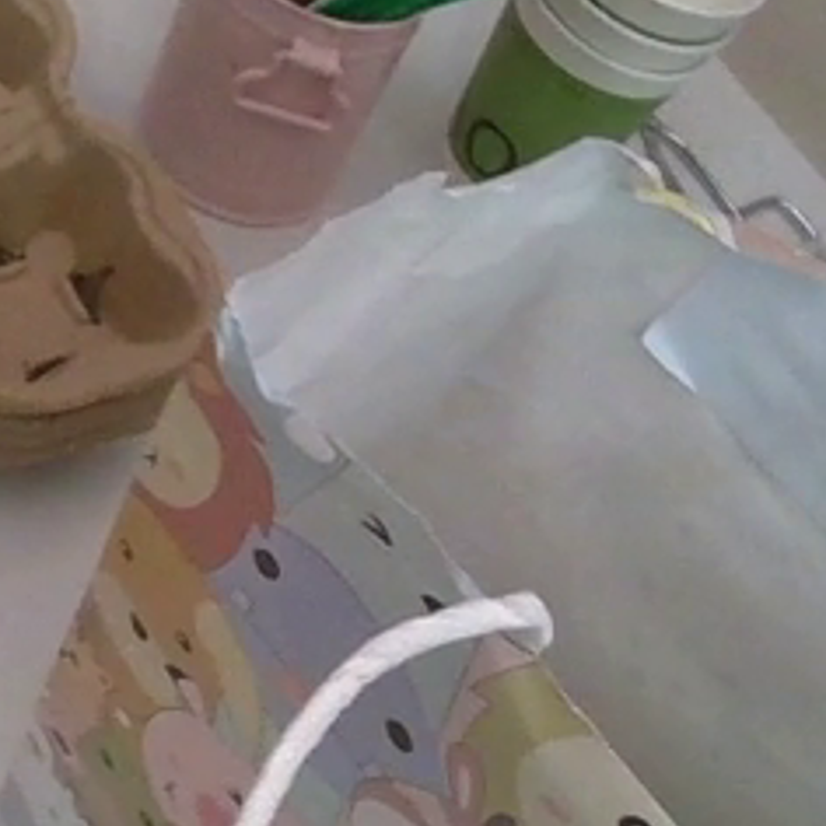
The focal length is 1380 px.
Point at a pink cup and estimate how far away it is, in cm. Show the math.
Location: (260, 99)
Opposite edges: (180, 7), (388, 79)
Size in pixels = sqrt((388 - 180)^2 + (79 - 7)^2) = 220 px
True size ≈ 8.4 cm
Depth = focal length * true size / size in pixels = 1380 * 8.4 / 220 = 52.7 cm
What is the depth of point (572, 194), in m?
0.262
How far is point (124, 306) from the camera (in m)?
0.479
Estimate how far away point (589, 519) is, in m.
0.338
